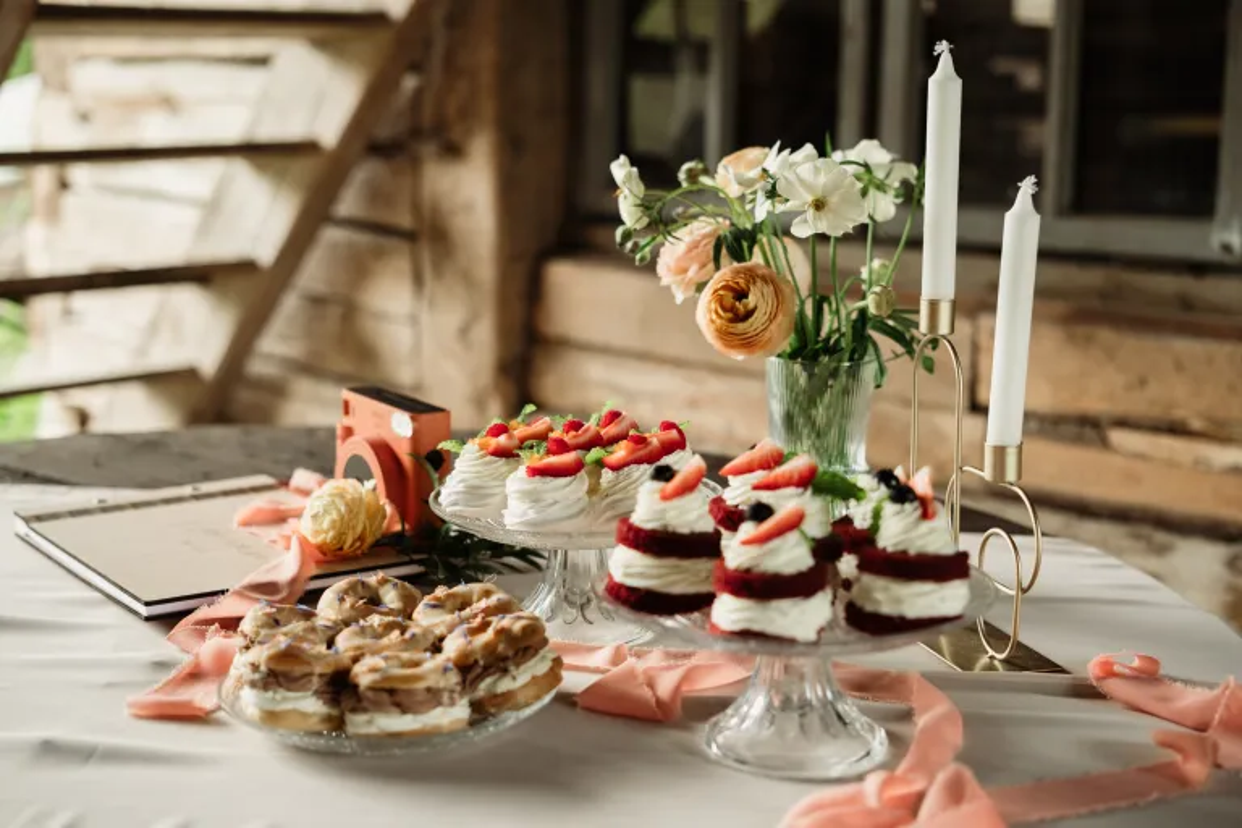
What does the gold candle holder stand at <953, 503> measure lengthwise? approximately 0.25m
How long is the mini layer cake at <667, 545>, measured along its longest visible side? approximately 0.10m
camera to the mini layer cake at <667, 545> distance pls approximately 1.41m
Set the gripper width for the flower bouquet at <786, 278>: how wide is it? approximately 0.18m
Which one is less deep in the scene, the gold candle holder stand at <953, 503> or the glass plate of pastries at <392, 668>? the glass plate of pastries
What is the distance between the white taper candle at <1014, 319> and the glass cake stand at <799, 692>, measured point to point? approximately 0.28m
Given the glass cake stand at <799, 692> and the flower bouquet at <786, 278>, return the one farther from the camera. the flower bouquet
